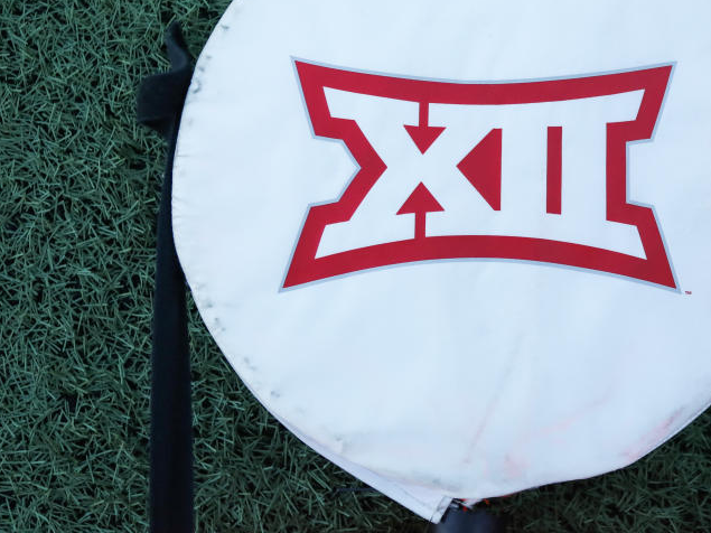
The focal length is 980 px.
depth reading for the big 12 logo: 0.65 m
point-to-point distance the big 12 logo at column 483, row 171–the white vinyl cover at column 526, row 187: 0.03 m
